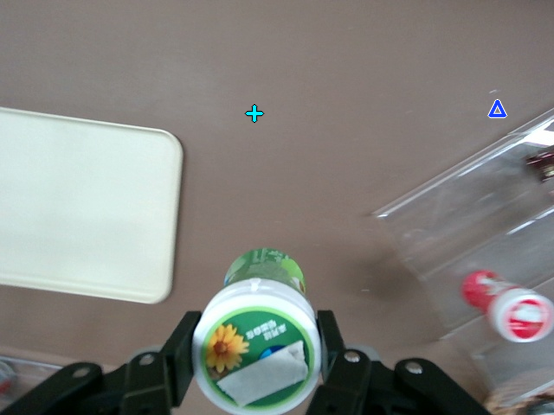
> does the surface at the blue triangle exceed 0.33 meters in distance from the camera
yes
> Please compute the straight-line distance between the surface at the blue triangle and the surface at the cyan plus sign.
0.354 meters
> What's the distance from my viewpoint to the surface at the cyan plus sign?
0.486 meters
